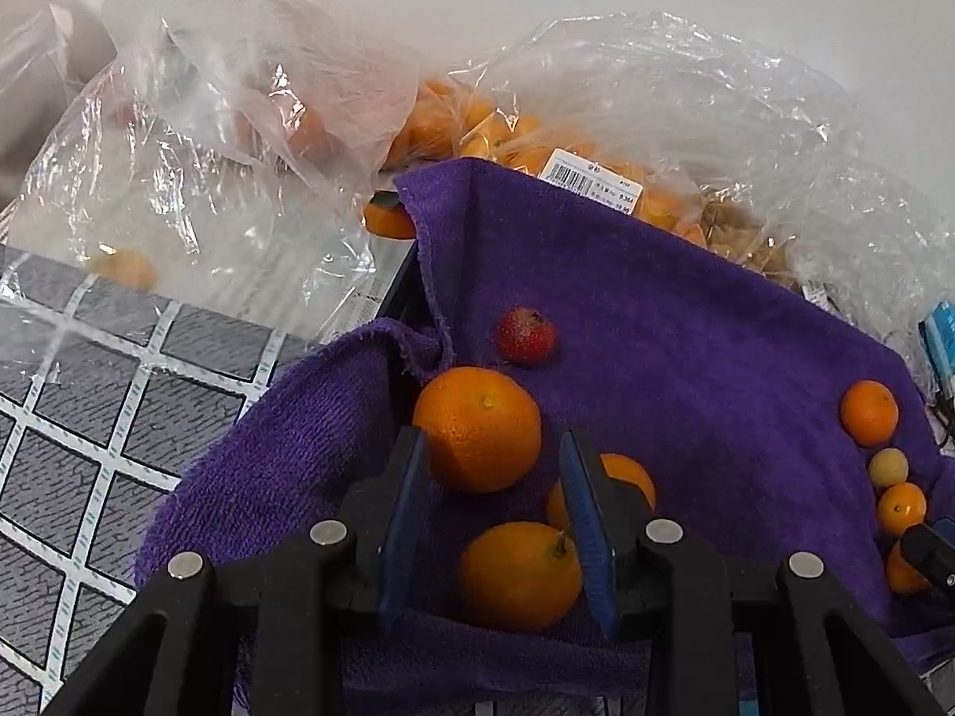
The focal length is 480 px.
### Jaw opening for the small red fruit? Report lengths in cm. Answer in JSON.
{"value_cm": 2.3}

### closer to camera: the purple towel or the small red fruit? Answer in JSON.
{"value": "small red fruit"}

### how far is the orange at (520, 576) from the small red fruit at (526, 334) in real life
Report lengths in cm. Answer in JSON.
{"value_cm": 9.6}

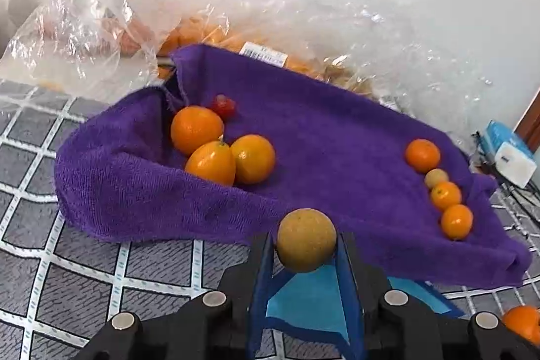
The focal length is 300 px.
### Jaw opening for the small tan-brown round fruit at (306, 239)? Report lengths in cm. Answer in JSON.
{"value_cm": 2.3}

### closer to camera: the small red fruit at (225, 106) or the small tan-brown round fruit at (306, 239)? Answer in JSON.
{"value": "small tan-brown round fruit"}

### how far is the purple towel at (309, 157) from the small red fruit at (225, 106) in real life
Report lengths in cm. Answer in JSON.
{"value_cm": 8.5}

